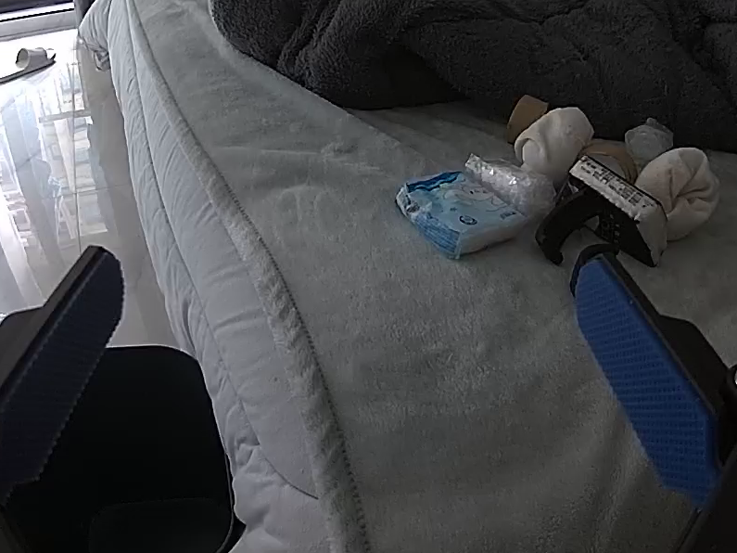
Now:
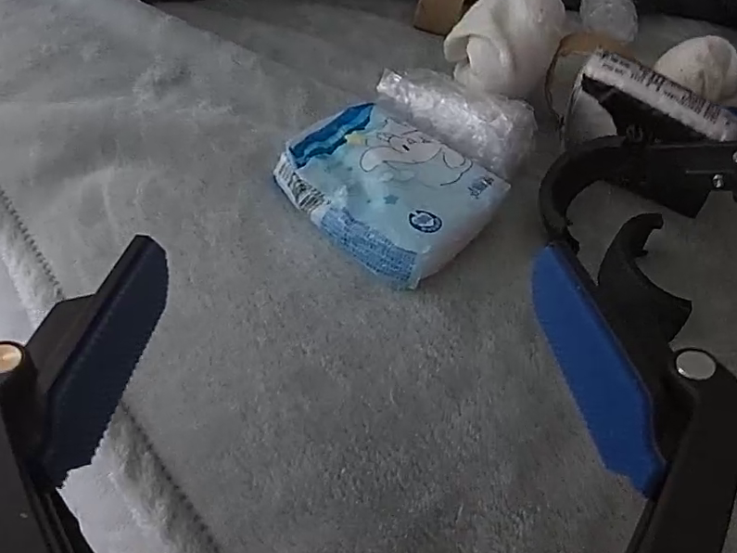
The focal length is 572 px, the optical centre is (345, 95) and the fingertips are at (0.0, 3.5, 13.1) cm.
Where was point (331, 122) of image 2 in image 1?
[434, 177]
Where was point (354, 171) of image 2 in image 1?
[439, 198]
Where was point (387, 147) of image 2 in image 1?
[461, 190]
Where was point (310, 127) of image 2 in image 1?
[421, 178]
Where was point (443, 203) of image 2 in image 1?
[482, 217]
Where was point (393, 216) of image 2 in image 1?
[452, 216]
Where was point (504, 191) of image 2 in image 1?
[523, 221]
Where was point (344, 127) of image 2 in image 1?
[440, 180]
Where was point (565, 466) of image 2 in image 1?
[516, 353]
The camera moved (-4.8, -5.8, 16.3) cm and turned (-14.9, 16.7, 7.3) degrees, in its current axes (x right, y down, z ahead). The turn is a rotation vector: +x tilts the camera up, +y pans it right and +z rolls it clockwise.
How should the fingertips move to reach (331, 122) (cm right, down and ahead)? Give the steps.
Match in image 1: (434, 177)
Lens distortion: small
Corrected for the turn = (434, 177) rotated by (14.9, -16.7, -7.3) degrees = (266, 25)
Parallax in y = 25 - 122 = -97 px
Pixels from centre = 25 - 95 = -70 px
Depth = (focal length * move down - pixels from centre * move ahead) / parallax = (572 * (-5.8) - (-70) * 16.3) / (-97) = (-3317.6 - (-1141)) / (-97) = -2176.6 / (-97) = 22.4 cm
Right of the camera = (x - centre x) * depth / focal length = (331 - 345) * 22.4 / 572 = -0.5 cm
Down from the camera = (y - centre y) * depth / focal length = (122 - 95) * 22.4 / 572 = 1.1 cm
From the fingertips = (right, down, depth) - fingertips = (-0.5, 1.1, 22.4) - (0.0, 3.5, 13.1) = (-0.5, -2.4, 9.3) cm
Is that point where the fingertips would close? no
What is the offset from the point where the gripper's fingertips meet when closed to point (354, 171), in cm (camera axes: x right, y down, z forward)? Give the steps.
Match in image 1: (439, 198)
Lens distortion: small
Corrected for the turn = (439, 198) rotated by (14.9, -16.7, -7.3) degrees = (273, 45)
Parallax in y = 45 - 171 = -126 px
Pixels from centre = 45 - 95 = -50 px
Depth = (focal length * move down - pixels from centre * move ahead) / parallax = (572 * (-5.8) - (-50) * 16.3) / (-126) = (-3317.6 - (-815)) / (-126) = -2502.6 / (-126) = 19.9 cm
Right of the camera = (x - centre x) * depth / focal length = (354 - 345) * 19.9 / 572 = 0.3 cm
Down from the camera = (y - centre y) * depth / focal length = (171 - 95) * 19.9 / 572 = 2.6 cm
From the fingertips = (right, down, depth) - fingertips = (0.3, 2.6, 19.9) - (0.0, 3.5, 13.1) = (0.3, -0.9, 6.8) cm
Is that point where the fingertips would close? no
